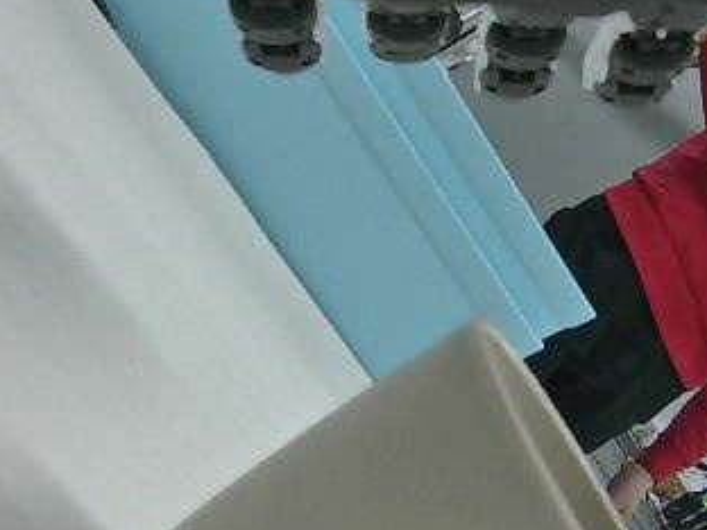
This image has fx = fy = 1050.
estimated 3D distance, pixel column 393, row 75 to pixel column 640, row 5 (cm) = 42.8
estimated 3D distance, pixel column 125, row 53 to pixel column 397, row 347 (cm) = 20.4
estimated 3D distance, pixel column 112, row 406 to pixel column 123, row 304 (cm) = 5.1
pixel column 393, row 75 depth (cm) = 51.3
more distant of pixel column 123, row 304 / pixel column 549, row 263 = pixel column 549, row 263
pixel column 112, row 406 depth estimate (cm) = 28.9
closer: pixel column 640, row 5 or pixel column 397, row 347 = pixel column 640, row 5
